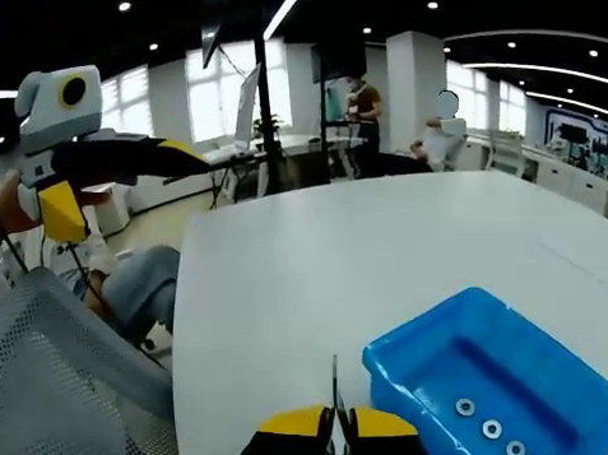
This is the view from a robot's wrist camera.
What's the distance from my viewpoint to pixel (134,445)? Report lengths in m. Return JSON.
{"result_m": 0.118}
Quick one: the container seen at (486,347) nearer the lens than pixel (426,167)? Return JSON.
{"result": true}
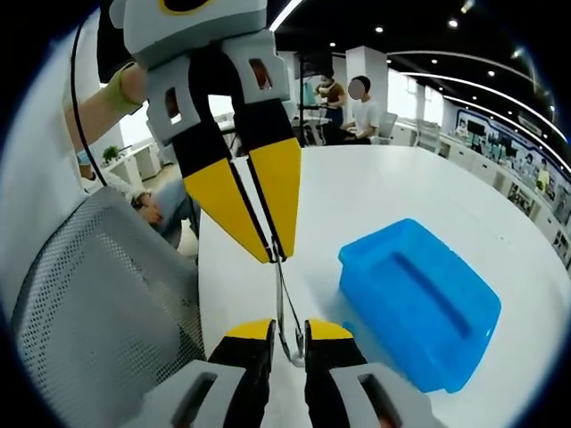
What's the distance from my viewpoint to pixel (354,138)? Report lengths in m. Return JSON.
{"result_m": 1.804}
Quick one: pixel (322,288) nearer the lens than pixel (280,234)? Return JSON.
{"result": false}
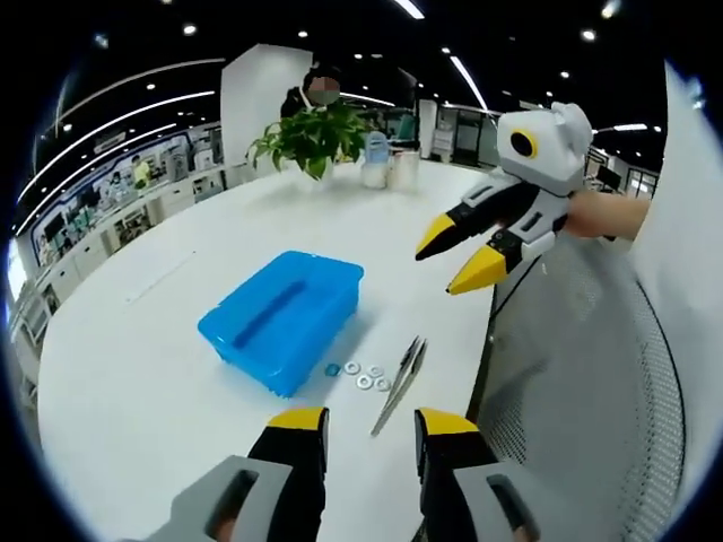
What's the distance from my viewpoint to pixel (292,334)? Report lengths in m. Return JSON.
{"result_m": 0.259}
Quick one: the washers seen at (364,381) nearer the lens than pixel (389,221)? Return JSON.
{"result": true}
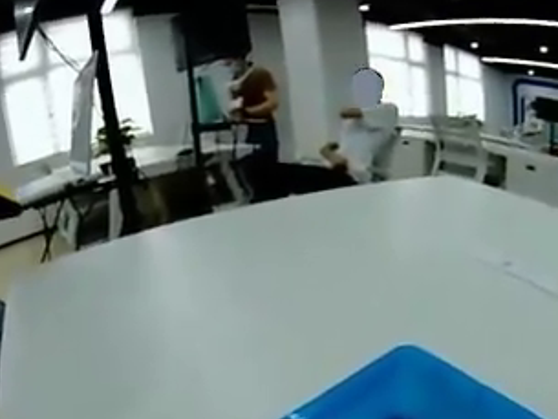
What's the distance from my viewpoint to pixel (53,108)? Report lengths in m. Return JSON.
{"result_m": 3.656}
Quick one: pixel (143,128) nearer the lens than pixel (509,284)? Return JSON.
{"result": false}
